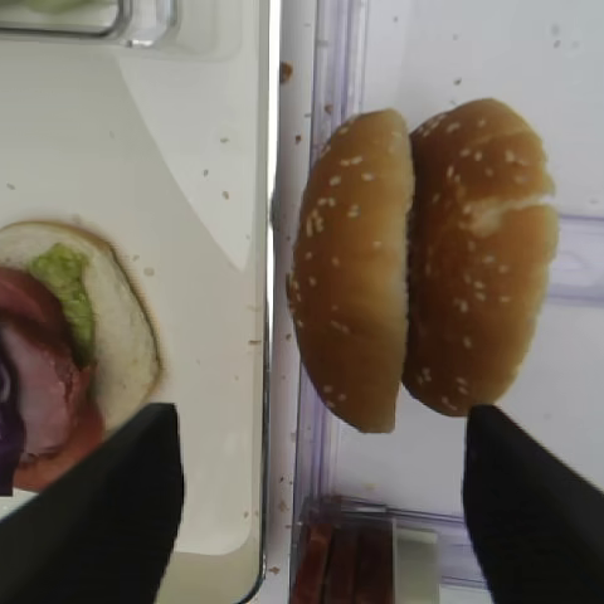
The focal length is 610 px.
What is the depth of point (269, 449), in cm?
26.8
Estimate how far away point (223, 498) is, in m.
0.28
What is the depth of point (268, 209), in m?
0.24
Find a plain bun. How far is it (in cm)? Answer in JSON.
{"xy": [347, 288], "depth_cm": 14.4}
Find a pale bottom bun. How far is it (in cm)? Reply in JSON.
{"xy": [126, 355], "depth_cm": 24.4}
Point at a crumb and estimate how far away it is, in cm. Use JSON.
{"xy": [286, 69], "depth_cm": 22.2}
